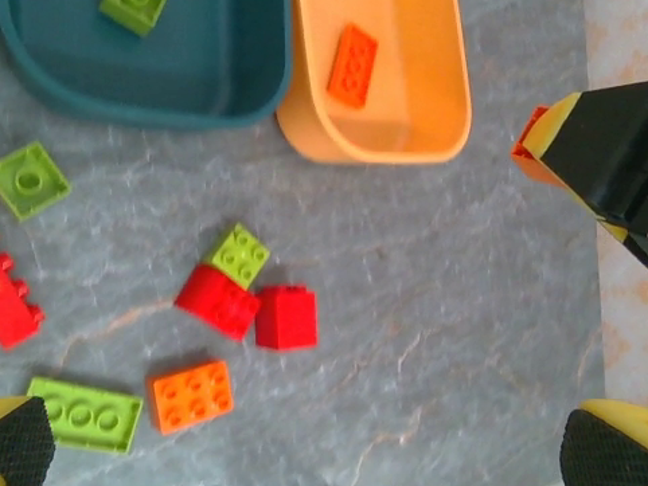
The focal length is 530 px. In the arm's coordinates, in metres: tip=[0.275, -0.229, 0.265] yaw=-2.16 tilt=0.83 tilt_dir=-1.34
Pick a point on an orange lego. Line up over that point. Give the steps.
Orange lego: at (188, 398)
Going straight down, the gripper lands at: (44, 336)
Error right in the picture ≈ 0.079 m
Error up in the picture ≈ -0.040 m
Picture right, in the arm's axes = (cos(yaw), sin(yaw)) = (cos(-2.16), sin(-2.16)) = (-0.556, -0.831)
Picture up, in the arm's axes = (-sin(yaw), cos(yaw)) = (0.831, -0.556)
Move = error right × picture right + error up × picture up = 0.079 × (-0.556, -0.831) + (-0.040) × (0.831, -0.556) = (-0.077, -0.043) m
Target = tip + move = (0.275, -0.229) + (-0.077, -0.043) = (0.198, -0.272) m
Length of the move = √((-0.077)² + (-0.043)²) = 0.088 m
Lined up before the move (within 0.02 m)? 0.088 ≥ 0.02, so no
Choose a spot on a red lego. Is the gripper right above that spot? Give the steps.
Red lego: at (12, 320)
Going straight down, the gripper lands at: (44, 336)
Error right in the picture ≈ -0.021 m
Error up in the picture ≈ 0.011 m
Picture right, in the arm's axes = (cos(yaw), sin(yaw)) = (cos(-2.16), sin(-2.16)) = (-0.556, -0.831)
Picture up, in the arm's axes = (-sin(yaw), cos(yaw)) = (0.831, -0.556)
Move = error right × picture right + error up × picture up = -0.021 × (-0.556, -0.831) + 0.011 × (0.831, -0.556) = (0.021, 0.011) m
Target = tip + move = (0.275, -0.229) + (0.021, 0.011) = (0.296, -0.218) m
Length of the move = √(0.021² + 0.011²) = 0.024 m
Lined up (within 0.02 m)? 0.024 ≥ 0.02, so no
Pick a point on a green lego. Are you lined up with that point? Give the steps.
Green lego: at (89, 418)
Going straight down, the gripper lands at: (44, 336)
Error right in the picture ≈ 0.023 m
Error up in the picture ≈ -0.046 m
Picture right, in the arm's axes = (cos(yaw), sin(yaw)) = (cos(-2.16), sin(-2.16)) = (-0.556, -0.831)
Picture up, in the arm's axes = (-sin(yaw), cos(yaw)) = (0.831, -0.556)
Move = error right × picture right + error up × picture up = 0.023 × (-0.556, -0.831) + (-0.046) × (0.831, -0.556) = (-0.051, 0.006) m
Target = tip + move = (0.275, -0.229) + (-0.051, 0.006) = (0.224, -0.223) m
Length of the move = √((-0.051)² + 0.006²) = 0.051 m
Lined up (within 0.02 m)? 0.051 ≥ 0.02, so no
